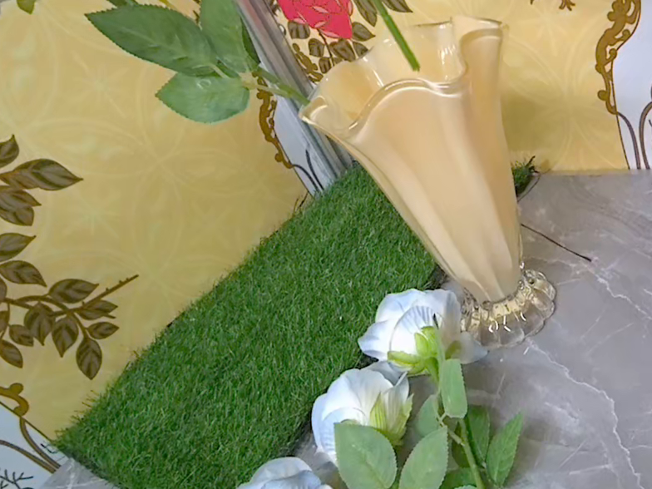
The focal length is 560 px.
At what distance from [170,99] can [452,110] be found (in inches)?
7.04

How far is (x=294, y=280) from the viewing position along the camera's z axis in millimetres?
719

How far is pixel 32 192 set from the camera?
72.3cm

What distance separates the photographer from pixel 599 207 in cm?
54.3

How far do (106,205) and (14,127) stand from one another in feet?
0.337

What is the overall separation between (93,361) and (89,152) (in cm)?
21.7

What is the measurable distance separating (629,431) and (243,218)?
63.6cm

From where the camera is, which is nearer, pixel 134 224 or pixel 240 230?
pixel 134 224

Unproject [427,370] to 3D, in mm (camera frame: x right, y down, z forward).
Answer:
(83, 98, 463)

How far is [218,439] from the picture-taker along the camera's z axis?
1.841 feet

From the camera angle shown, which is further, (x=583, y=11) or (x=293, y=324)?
(x=293, y=324)

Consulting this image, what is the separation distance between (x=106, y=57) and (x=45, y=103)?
81 millimetres

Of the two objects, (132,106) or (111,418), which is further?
(132,106)

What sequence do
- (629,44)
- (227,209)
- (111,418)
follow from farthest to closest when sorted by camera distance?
(227,209)
(111,418)
(629,44)

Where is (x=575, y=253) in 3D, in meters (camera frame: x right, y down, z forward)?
(0.238, 0.005, 0.508)

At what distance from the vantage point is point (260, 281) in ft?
2.511

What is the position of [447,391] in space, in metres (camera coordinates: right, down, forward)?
(0.086, 0.099, 0.395)

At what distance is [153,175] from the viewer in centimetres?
80.0

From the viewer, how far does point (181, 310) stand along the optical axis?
82.0cm

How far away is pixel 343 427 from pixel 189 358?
1.038 ft

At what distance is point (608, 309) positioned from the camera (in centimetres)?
43.1

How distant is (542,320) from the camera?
1.513 feet

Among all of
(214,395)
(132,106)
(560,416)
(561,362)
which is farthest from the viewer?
(132,106)
